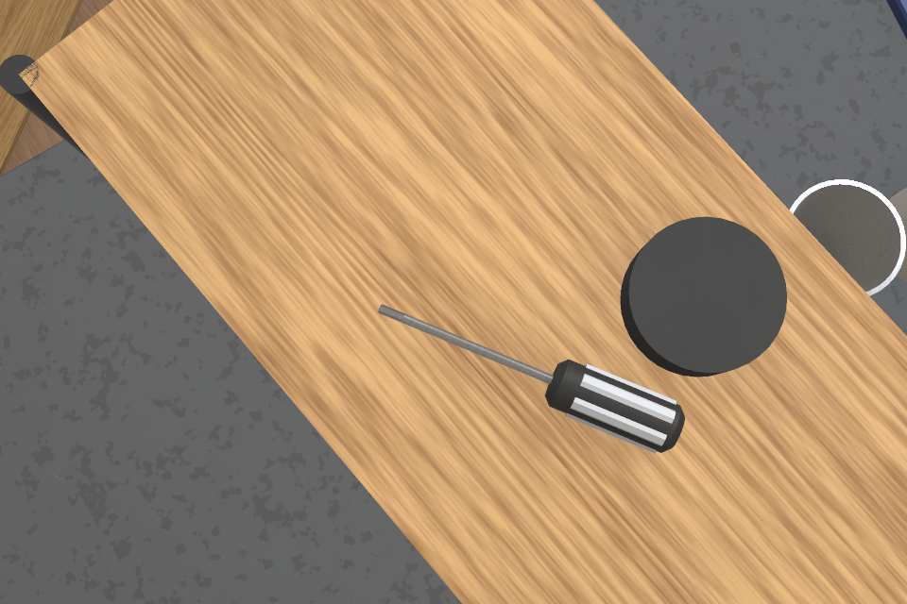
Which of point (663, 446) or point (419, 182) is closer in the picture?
point (663, 446)

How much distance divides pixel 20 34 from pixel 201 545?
1.114 meters

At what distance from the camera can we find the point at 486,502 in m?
0.397

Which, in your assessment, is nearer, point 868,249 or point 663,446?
point 663,446

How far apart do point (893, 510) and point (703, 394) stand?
85 millimetres

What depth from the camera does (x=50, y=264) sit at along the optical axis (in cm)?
71.8

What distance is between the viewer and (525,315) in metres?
0.408

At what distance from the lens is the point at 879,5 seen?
29.55 inches

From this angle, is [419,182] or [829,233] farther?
[829,233]

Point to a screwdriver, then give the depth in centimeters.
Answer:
[587,394], 38.3 centimeters

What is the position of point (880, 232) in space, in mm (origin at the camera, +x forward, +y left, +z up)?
(649, -270, 44)

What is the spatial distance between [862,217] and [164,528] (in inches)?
19.80

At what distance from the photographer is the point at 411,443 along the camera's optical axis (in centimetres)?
40.1

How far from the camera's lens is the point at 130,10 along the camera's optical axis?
1.399 ft

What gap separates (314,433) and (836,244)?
1.245ft

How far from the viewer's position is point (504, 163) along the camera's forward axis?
418mm

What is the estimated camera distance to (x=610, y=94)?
422 millimetres

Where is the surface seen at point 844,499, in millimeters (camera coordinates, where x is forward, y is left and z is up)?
(398, -152, -77)
